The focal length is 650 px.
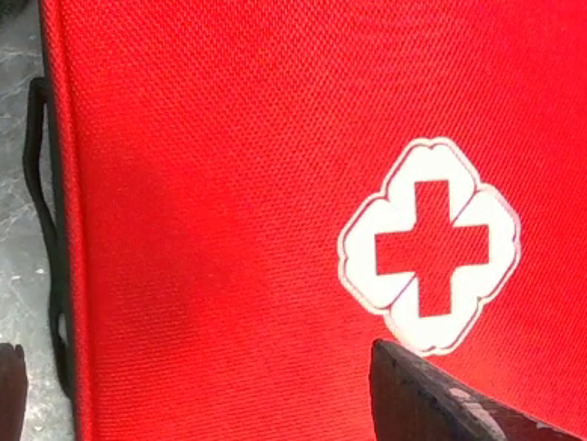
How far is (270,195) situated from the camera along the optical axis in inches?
7.83

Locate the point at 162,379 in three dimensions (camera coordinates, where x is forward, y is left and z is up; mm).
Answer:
(191, 40, -48)

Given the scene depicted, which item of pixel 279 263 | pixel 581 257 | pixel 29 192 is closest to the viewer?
pixel 279 263

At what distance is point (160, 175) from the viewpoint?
18.7 centimetres

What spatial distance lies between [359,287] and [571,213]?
0.08m

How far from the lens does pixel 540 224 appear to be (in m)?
0.24

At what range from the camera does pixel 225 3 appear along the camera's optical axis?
0.622 feet

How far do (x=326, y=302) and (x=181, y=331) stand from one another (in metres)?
0.05

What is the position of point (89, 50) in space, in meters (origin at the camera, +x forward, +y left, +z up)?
(0.176, 0.056, 0.046)

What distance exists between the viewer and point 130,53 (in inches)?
7.14

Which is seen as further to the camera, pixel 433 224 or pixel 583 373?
pixel 583 373

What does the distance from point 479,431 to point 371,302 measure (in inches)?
4.68

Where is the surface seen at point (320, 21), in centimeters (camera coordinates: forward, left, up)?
(20.0, -0.7, 5.8)

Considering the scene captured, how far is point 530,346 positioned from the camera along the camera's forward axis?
239 mm

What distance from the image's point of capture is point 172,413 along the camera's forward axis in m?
0.19

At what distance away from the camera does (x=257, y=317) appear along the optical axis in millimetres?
199

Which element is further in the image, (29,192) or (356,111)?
(29,192)

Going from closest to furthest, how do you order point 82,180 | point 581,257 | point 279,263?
1. point 82,180
2. point 279,263
3. point 581,257

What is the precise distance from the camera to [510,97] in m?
0.23

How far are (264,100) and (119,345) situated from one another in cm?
8.4

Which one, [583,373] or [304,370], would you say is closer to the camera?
[304,370]

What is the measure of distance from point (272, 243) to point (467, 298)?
72 mm

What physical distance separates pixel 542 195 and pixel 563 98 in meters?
0.03
